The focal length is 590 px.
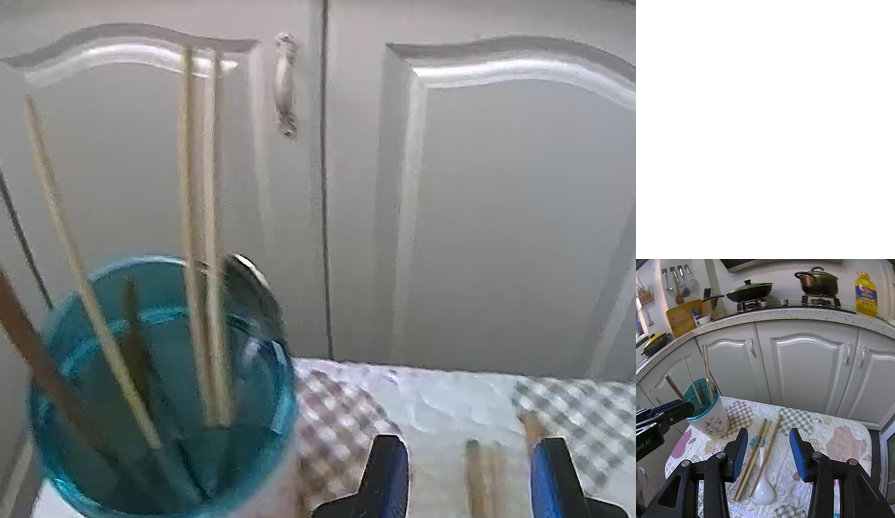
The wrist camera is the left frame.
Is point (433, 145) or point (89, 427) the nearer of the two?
point (89, 427)

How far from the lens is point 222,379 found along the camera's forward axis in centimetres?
27.8

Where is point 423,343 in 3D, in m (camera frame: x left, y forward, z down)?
(-0.145, 0.795, 0.117)

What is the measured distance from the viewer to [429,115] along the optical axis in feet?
1.882

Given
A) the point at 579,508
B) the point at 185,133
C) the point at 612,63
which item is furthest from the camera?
the point at 612,63

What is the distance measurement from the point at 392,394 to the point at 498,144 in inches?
12.57

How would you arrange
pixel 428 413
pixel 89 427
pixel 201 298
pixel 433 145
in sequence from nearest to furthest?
pixel 89 427 → pixel 201 298 → pixel 428 413 → pixel 433 145

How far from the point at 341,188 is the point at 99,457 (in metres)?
0.456

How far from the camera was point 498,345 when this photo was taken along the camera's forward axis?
0.775 meters

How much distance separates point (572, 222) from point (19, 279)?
29.95 inches

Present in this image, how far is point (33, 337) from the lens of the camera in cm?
19.5

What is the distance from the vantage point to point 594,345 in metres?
0.744

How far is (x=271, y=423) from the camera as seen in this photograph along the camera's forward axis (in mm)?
240

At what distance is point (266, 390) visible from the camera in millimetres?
256

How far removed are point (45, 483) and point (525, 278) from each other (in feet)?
1.877

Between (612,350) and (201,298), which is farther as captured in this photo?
(612,350)

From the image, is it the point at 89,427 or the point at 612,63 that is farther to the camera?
the point at 612,63

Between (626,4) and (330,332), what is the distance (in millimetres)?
556

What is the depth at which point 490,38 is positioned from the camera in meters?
0.508

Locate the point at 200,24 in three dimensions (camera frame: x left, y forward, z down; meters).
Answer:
(0.128, 0.551, -0.232)

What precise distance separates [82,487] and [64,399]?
0.127 feet

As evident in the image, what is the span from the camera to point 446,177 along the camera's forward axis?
61.6 centimetres

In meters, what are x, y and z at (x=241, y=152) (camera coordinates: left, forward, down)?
(0.088, 0.642, -0.117)
